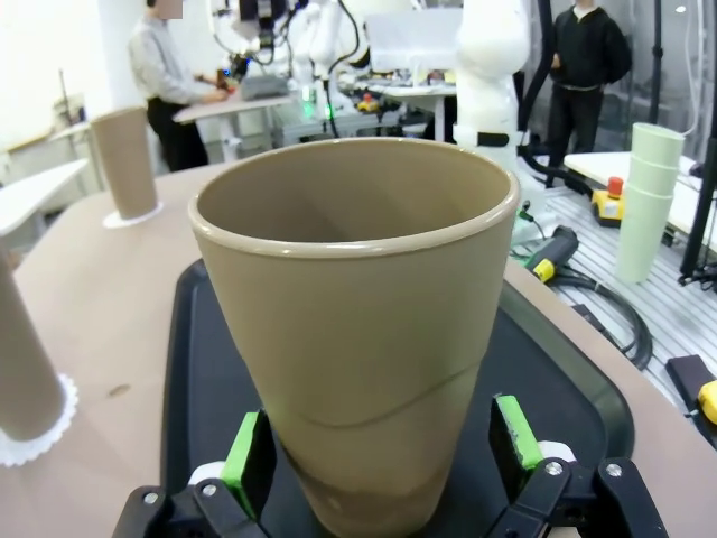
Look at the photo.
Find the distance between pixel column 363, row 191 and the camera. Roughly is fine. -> 5 inches.
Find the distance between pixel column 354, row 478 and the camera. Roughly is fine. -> 4 inches.
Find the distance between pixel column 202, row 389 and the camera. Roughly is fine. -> 10 inches.
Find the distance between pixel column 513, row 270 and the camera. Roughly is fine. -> 14 inches.
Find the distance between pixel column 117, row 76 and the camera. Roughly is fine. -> 100 inches.
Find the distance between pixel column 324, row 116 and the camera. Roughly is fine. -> 78 inches.
